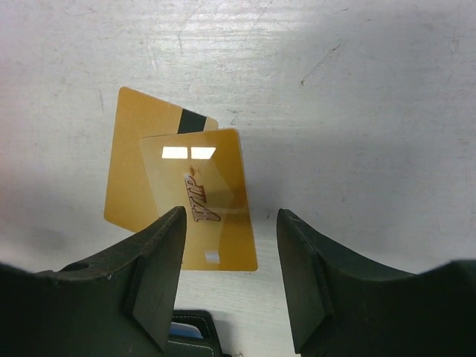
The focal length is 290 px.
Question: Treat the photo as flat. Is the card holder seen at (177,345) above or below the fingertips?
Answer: The card holder seen at (177,345) appears below the fingertips in the photo.

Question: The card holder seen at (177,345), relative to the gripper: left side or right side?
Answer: For the card holder, it's left.

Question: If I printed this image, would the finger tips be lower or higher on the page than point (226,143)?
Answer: The finger tips are lower in the image.

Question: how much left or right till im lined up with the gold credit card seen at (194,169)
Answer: Approximately 19 millimeters left.

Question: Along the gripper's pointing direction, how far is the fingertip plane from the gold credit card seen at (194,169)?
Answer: Approx. 21 millimeters.

